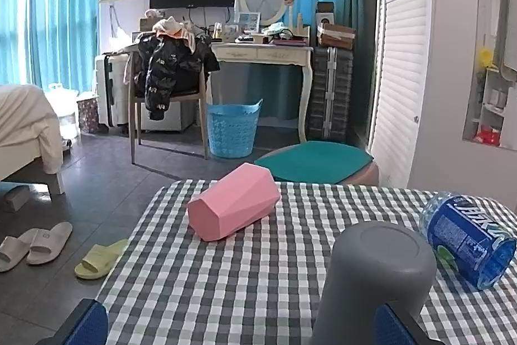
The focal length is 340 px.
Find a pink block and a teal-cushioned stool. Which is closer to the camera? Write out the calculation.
Pink block: pixel (247, 195), depth: about 37.6 cm
Teal-cushioned stool: pixel (313, 162), depth: about 73.8 cm
Depths: 37.6 < 73.8
Closer: pink block
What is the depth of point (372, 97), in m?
2.08
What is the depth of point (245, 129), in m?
2.07
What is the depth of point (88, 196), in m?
1.62
